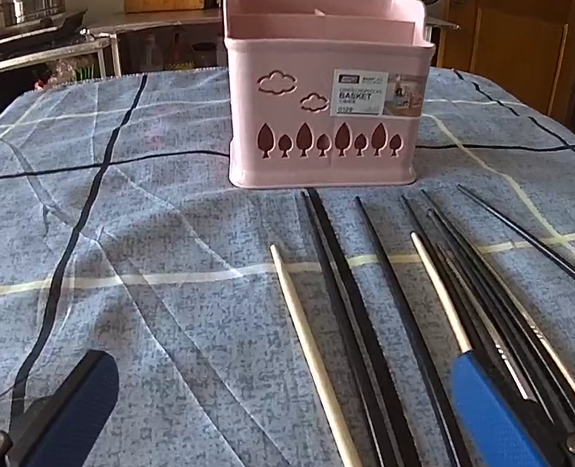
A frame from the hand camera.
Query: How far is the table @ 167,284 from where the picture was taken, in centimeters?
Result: 21.6 cm
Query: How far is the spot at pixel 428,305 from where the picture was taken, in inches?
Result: 8.2 in
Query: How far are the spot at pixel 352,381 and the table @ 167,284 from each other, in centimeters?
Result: 10.9 cm
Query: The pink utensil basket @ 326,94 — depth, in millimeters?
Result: 272 mm
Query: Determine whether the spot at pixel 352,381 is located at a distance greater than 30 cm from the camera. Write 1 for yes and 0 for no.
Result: 0
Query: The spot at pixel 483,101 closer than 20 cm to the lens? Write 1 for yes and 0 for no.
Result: 0
